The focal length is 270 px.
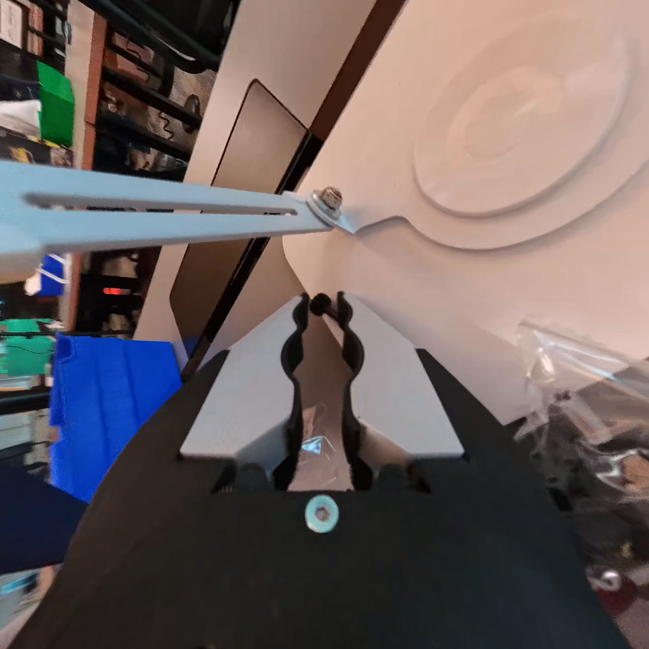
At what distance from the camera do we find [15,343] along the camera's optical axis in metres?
1.944

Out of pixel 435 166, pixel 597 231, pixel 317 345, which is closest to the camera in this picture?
pixel 597 231

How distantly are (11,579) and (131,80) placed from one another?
6413mm

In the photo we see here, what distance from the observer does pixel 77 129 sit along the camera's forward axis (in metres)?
1.120

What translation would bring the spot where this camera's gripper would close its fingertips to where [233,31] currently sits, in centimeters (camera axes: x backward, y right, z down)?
(-8.2, -7.9, -23.6)

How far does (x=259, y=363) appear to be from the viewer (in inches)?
3.48

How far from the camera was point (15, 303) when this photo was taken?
2012 millimetres

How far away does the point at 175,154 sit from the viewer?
1.486 m

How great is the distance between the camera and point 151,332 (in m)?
0.395

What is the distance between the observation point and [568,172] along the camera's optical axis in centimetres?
8.6

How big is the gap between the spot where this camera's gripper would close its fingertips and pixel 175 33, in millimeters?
946

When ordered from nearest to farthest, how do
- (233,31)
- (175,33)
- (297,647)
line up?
(297,647)
(233,31)
(175,33)

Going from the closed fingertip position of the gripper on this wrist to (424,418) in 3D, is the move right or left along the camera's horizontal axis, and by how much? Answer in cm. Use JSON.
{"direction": "right", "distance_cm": 2.6}

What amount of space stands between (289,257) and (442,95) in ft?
0.372

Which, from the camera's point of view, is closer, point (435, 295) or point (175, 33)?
point (435, 295)

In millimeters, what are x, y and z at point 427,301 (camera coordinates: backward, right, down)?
(-122, 46, -11)

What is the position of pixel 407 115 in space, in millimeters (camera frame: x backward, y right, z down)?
(-125, 38, -96)

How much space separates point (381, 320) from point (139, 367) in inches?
11.46

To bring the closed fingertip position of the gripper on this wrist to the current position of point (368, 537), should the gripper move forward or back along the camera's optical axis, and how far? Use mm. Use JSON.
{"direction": "back", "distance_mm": 106}

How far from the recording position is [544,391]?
0.095 m

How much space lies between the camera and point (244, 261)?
23.0 centimetres

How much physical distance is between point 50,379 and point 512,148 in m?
3.035

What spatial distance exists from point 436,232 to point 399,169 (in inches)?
1.49

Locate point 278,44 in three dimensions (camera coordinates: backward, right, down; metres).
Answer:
(-0.195, -0.033, -0.201)

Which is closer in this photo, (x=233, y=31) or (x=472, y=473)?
(x=472, y=473)

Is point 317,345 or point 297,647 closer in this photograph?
point 297,647

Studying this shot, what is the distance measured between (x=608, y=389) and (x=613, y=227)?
5.1cm
